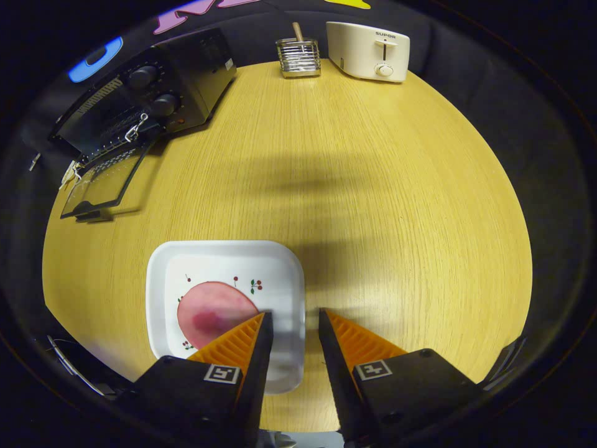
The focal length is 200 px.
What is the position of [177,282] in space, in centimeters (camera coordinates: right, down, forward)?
(-11.8, 6.4, 16.6)

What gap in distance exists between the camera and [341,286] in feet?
0.54

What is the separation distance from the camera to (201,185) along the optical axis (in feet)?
0.69

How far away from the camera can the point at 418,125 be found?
0.23 m

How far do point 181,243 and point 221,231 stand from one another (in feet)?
0.14

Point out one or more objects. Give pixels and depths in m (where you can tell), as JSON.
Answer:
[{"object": "wooden table", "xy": [388, 205], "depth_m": 0.187}, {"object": "small wire holder", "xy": [298, 59]}, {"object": "white square plate", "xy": [289, 274], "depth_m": 0.164}, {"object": "cream toaster", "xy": [370, 50]}, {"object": "black toaster oven", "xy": [171, 93]}]

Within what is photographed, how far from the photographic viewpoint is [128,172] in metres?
0.23

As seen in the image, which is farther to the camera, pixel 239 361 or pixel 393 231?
pixel 393 231

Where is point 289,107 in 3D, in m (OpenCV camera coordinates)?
(-0.012, -0.192, 0.247)

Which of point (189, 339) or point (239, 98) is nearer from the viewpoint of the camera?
point (189, 339)

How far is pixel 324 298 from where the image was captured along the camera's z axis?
0.16m

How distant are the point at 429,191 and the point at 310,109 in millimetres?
196

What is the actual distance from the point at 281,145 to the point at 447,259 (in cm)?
23.1

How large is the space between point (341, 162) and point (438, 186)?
11.9 cm

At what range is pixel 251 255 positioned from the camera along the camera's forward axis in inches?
6.70

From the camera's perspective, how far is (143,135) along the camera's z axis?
19.9cm

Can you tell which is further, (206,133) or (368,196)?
(206,133)

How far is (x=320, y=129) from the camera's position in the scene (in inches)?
8.95
